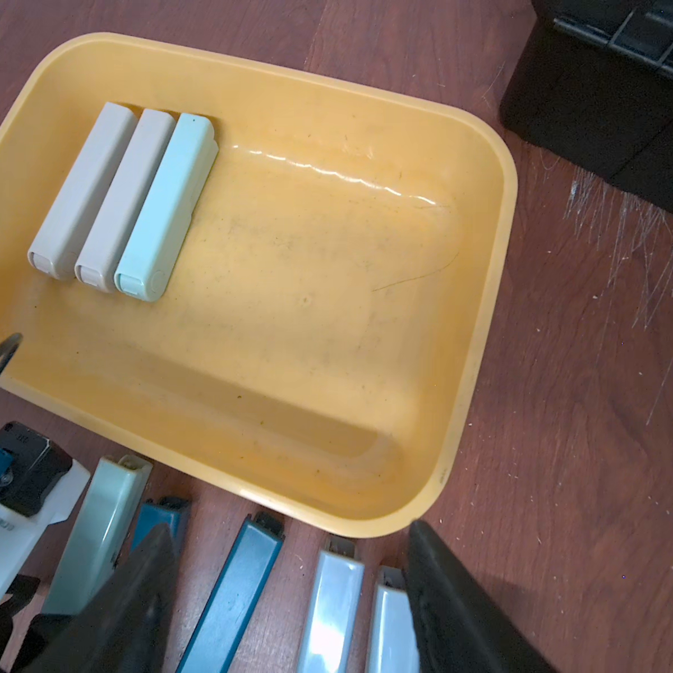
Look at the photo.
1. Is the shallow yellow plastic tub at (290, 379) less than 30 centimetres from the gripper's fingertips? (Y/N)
Y
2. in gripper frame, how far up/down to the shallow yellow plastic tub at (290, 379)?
down: 6.6 centimetres
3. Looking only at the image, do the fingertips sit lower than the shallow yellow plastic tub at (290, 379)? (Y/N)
Y
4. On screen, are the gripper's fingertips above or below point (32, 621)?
above
